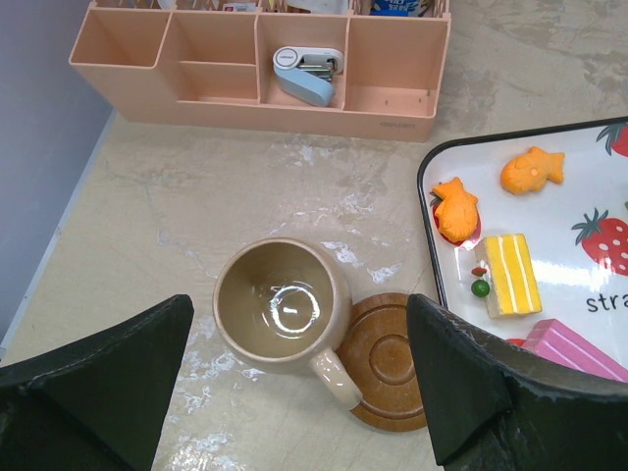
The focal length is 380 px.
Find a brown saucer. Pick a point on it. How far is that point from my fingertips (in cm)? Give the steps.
Where the fingertips would meet: at (297, 303), depth ≈ 14.8 cm
Brown saucer: at (374, 352), depth ≈ 31.9 cm
Forward = object depth - fingertip depth = 31.9 - 14.8 = 17.1 cm
Right of the fingertips ≈ 5.4 cm
Down from the fingertips ≈ 7.0 cm
Distance = sqrt(forward^2 + right^2 + down^2) = sqrt(17.1^2 + 5.4^2 + 7.0^2) = 19.3 cm
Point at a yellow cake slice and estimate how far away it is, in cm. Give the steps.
Location: (502, 254)
Edges: (498, 236), (516, 315)
Size in pixels = sqrt((516 - 498)^2 + (315 - 236)^2) = 81 px
True size ≈ 6.4 cm
Depth = focal length * true size / size in pixels = 380 * 6.4 / 81 = 30.0 cm
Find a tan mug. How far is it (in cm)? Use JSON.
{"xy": [282, 296], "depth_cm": 33.3}
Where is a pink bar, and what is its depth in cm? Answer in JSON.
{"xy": [552, 340], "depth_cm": 28.4}
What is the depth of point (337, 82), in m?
0.36
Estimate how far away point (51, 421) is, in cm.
6.9
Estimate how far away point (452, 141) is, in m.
0.35
